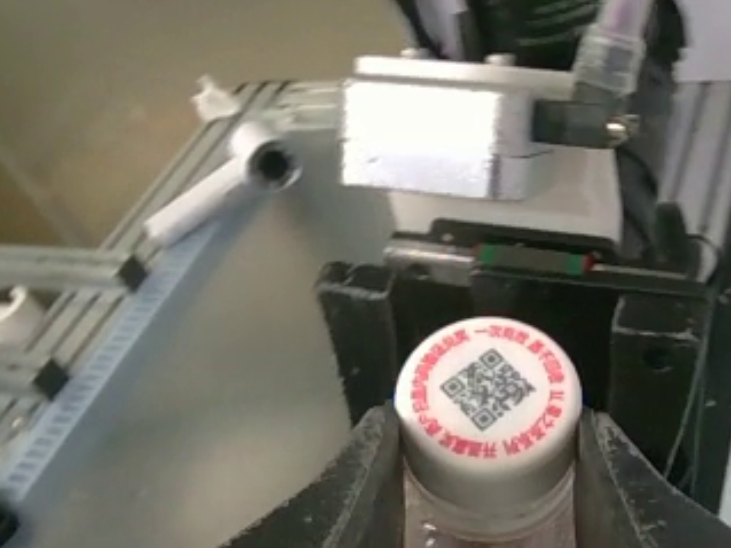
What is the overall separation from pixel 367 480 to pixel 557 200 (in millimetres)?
136

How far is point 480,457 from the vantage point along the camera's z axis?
0.130m

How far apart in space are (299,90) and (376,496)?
955mm

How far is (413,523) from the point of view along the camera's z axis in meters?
0.148

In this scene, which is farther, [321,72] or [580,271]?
[321,72]

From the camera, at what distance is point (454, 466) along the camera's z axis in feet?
0.427

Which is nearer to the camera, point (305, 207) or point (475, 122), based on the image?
point (475, 122)

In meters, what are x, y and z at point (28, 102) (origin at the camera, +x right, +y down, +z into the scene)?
(-0.544, -0.280, 1.580)

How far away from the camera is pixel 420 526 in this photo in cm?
14.7

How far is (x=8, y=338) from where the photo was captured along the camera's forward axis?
0.859 meters

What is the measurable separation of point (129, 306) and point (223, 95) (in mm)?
298

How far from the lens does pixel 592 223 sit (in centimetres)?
22.7

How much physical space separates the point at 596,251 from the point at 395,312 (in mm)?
56

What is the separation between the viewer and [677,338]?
8.07 inches

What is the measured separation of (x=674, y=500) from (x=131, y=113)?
1.423 meters

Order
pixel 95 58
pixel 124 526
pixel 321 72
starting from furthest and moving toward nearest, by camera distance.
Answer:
pixel 95 58 > pixel 321 72 > pixel 124 526

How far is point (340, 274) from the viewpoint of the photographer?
241 millimetres

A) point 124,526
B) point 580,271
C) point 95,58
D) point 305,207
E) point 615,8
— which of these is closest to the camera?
point 615,8

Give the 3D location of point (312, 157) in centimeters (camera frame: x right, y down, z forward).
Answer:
(-4.9, -11.5, 91.7)

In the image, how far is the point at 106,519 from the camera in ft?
2.171

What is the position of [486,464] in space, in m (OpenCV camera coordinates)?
(0.018, 0.028, 0.129)

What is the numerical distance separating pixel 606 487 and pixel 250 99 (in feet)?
3.244

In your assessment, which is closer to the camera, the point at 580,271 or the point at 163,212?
the point at 580,271
